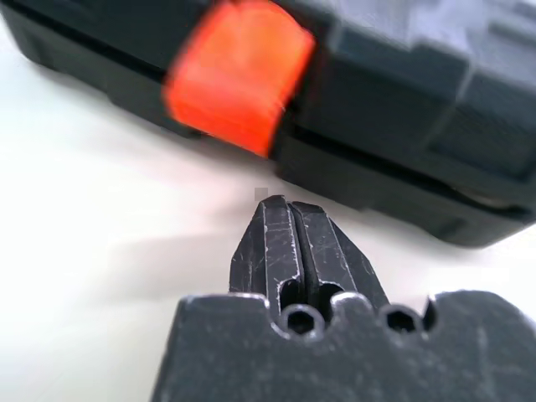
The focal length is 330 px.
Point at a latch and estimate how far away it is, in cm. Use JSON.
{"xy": [239, 79], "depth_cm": 8.5}
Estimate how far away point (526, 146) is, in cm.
9.2
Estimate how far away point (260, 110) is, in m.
0.09
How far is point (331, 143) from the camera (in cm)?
10.3
